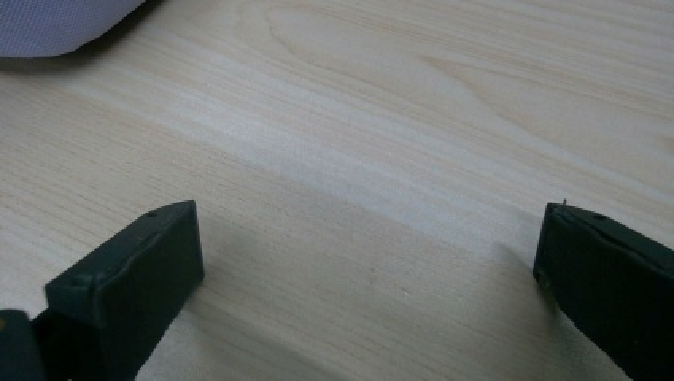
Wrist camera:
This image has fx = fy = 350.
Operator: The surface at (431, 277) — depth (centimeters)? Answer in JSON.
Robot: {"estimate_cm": 9.7}
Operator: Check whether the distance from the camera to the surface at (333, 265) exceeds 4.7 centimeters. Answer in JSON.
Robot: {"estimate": true}
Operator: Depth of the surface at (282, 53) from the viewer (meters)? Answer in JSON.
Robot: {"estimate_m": 0.136}
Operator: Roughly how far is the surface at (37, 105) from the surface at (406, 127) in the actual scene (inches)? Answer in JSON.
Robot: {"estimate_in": 5.2}
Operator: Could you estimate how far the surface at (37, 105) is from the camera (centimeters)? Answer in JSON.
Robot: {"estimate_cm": 12.4}
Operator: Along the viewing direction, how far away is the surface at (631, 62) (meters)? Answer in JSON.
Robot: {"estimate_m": 0.135}
